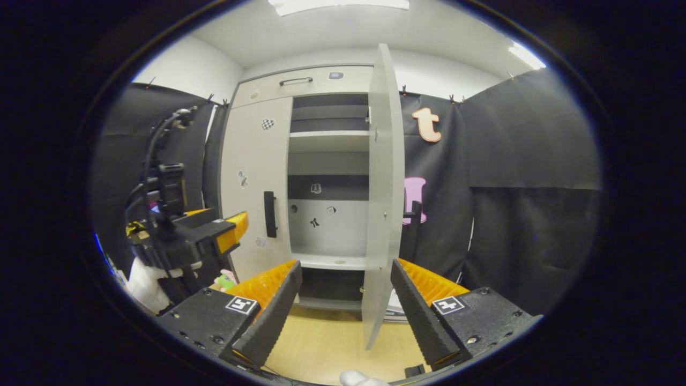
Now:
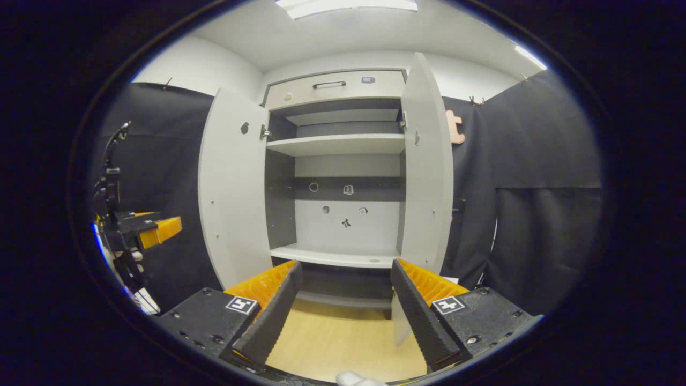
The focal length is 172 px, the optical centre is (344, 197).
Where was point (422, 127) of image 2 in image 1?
[379, 123]
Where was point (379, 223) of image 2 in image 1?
[347, 223]
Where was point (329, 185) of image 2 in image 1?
[297, 184]
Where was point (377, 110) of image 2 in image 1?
[345, 106]
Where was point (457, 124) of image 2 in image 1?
[434, 122]
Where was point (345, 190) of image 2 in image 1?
[313, 189]
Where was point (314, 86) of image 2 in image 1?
[281, 82]
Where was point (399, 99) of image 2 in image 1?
[366, 95]
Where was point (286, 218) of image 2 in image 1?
hidden
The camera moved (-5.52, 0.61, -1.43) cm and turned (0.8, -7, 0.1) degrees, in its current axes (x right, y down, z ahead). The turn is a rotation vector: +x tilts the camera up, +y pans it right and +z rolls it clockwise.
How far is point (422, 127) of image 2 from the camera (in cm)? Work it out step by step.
In image 1: (379, 123)
Lens distortion: too large to triangulate
Depth by eye: about 29.6 cm
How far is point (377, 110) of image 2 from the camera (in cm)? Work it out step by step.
In image 1: (345, 106)
Lens distortion: too large to triangulate
Depth by eye: about 56.7 cm
